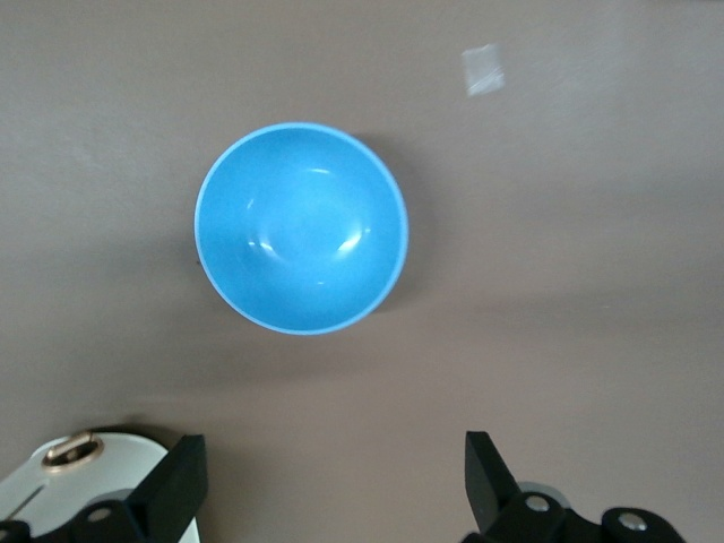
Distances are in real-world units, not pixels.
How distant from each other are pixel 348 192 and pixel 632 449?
317 millimetres

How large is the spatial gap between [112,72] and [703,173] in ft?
1.41

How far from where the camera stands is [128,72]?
0.31m

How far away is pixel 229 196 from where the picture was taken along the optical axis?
290mm

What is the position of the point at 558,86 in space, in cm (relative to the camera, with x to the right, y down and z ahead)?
(13.5, -13.3, 30.5)

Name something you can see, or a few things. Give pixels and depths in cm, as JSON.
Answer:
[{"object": "bowl", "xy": [302, 229], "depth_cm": 32.2}]

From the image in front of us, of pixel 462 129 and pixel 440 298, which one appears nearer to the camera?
pixel 462 129

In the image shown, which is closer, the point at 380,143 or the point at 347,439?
the point at 380,143

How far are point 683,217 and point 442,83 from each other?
20.5cm

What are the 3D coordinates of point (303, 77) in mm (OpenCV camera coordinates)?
(-44, -140, 308)

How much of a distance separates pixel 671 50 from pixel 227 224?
326 millimetres

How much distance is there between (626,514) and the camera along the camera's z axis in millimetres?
98

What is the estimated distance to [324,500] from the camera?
381 mm

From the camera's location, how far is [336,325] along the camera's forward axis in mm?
290

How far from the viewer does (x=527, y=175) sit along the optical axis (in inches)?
12.54

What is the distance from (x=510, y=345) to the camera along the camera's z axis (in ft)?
1.14

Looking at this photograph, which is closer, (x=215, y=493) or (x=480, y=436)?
(x=480, y=436)

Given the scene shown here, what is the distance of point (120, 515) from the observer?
10.3 cm
